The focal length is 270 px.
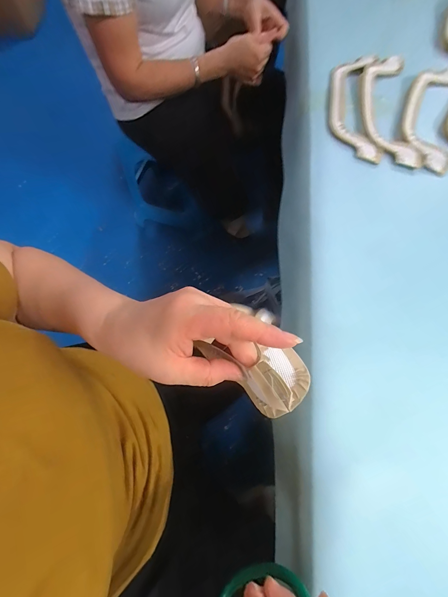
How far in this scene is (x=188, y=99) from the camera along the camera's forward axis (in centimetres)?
68.0

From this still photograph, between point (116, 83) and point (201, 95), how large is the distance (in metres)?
0.216

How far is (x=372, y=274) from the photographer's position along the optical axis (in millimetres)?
407

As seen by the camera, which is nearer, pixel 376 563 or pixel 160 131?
pixel 376 563

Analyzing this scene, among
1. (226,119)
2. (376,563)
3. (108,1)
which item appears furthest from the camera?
(226,119)

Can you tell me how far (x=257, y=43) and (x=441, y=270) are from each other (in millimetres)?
610

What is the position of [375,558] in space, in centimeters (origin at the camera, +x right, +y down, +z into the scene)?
(20.2, 34.8, 36.3)

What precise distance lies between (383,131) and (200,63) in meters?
0.414

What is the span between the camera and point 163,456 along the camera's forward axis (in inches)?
14.41

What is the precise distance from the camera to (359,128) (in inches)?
17.77

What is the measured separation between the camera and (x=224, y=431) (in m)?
0.940

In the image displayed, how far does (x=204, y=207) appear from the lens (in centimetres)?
107.8

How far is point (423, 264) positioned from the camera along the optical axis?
1.304ft

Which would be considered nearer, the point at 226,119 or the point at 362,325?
the point at 362,325

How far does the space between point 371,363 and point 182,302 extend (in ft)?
1.136

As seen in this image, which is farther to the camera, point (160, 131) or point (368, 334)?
point (160, 131)

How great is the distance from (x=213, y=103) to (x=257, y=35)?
0.537 ft

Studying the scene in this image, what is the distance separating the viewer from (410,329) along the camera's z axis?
0.390 meters

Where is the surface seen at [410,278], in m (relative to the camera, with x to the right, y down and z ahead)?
(0.273, -0.029, 0.397)

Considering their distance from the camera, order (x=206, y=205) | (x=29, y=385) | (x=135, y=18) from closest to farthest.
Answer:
(x=29, y=385) < (x=135, y=18) < (x=206, y=205)

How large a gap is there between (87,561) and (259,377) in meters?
0.200

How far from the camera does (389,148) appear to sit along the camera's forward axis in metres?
0.435

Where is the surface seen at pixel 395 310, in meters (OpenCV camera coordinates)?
(0.250, 0.017, 0.396)
